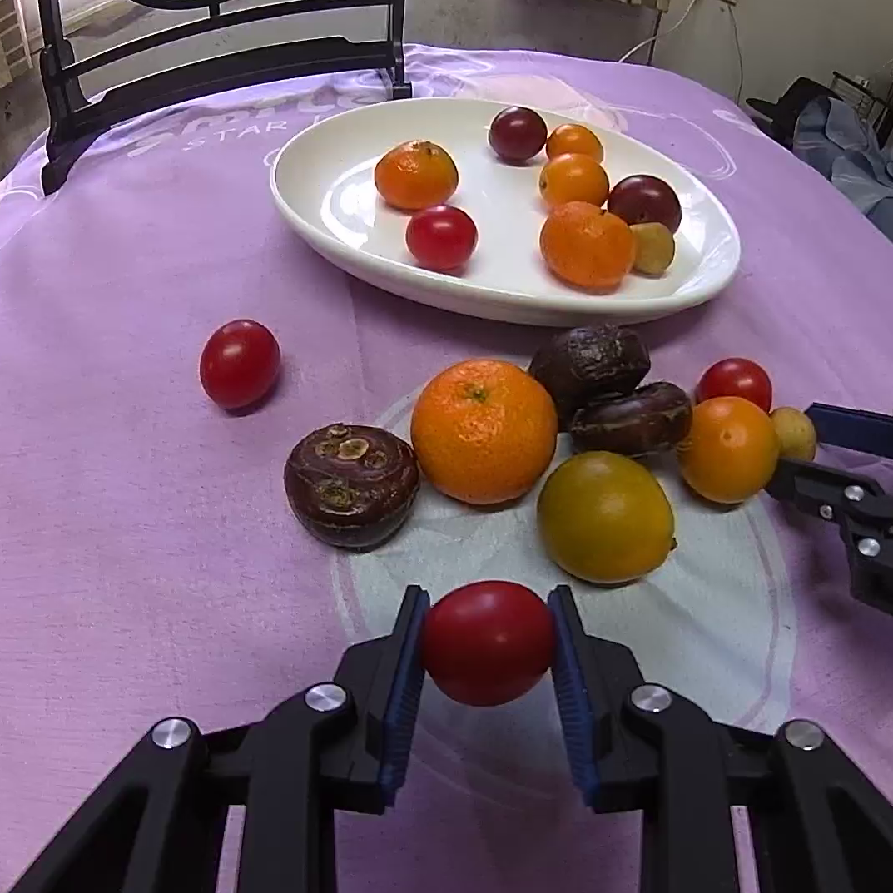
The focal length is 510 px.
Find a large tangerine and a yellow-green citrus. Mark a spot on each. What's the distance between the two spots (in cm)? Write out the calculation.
Large tangerine: at (483, 430), depth ≈ 14.4 cm
Yellow-green citrus: at (604, 518), depth ≈ 13.6 cm
Difference in the image plane ≈ 4.1 cm
Depth difference = 14.4 − 13.6 = 0.8 cm
Straight-line distance = √(difference in the image plane² + depth difference²) = √(4.1² + 0.8²) = 4.2 cm
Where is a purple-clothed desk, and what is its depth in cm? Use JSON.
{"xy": [78, 395], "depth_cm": 17.0}
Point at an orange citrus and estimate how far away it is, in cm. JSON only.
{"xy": [729, 449], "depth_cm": 15.7}
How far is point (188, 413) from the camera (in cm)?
17.3
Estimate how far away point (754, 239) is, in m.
0.289
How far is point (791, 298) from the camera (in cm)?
25.9
